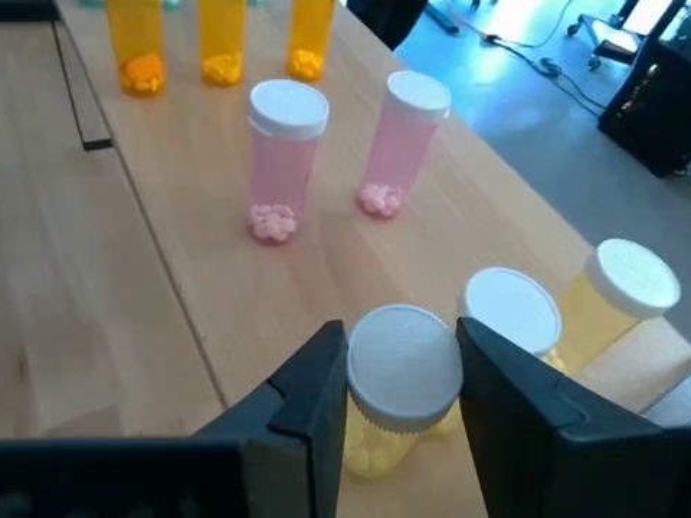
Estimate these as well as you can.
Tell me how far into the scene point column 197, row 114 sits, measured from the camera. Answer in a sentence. Seen from the camera, point column 197, row 114 lies at a depth of 24.0 cm.
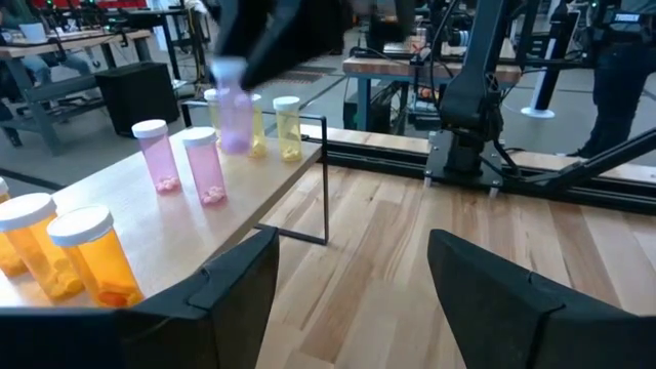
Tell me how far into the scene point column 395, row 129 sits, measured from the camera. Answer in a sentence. Seen from the camera, point column 395, row 129 lies at a depth of 232.1 cm.
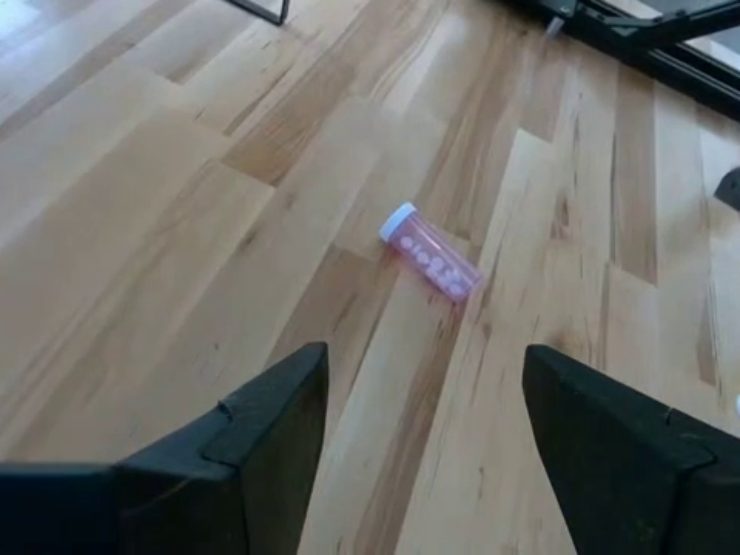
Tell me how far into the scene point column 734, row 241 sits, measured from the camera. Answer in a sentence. Seen from the camera, point column 734, row 241 lies at a depth of 40.5 cm.
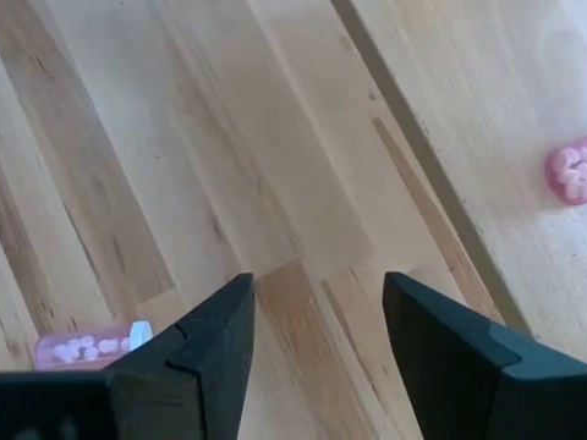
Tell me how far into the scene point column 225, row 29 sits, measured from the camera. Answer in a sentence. Seen from the camera, point column 225, row 29 lies at a depth of 29.4 cm.
